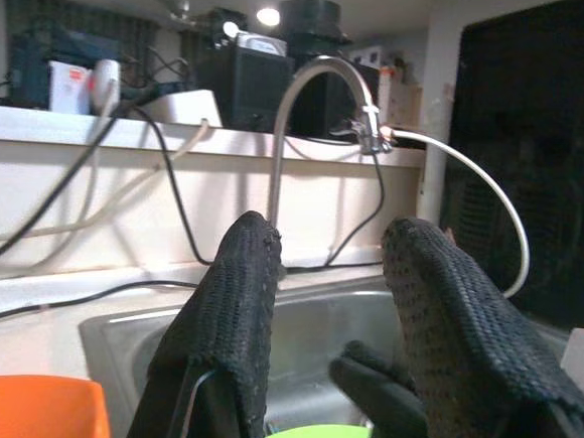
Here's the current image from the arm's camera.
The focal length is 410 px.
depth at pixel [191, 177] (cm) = 60
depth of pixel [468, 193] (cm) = 68
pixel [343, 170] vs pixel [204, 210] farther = pixel [343, 170]
